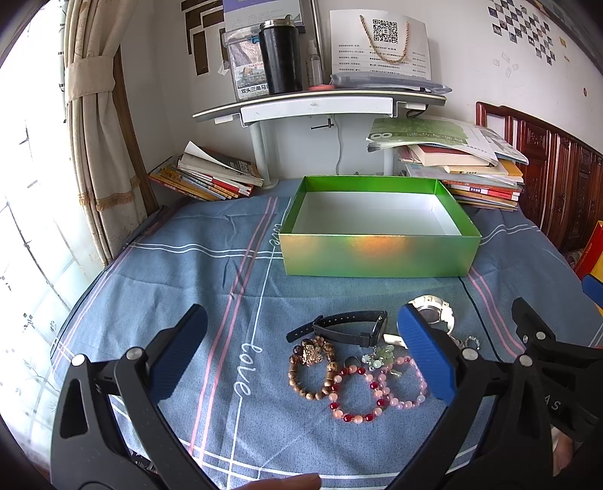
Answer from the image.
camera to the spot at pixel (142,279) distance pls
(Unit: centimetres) 35.3 centimetres
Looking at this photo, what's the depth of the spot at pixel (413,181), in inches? 16.0 inches
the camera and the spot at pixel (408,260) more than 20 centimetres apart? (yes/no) yes
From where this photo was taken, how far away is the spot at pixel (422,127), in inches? 15.4 inches
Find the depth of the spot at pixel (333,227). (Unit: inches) 16.3 inches
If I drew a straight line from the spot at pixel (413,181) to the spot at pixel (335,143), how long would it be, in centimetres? 28.9 centimetres
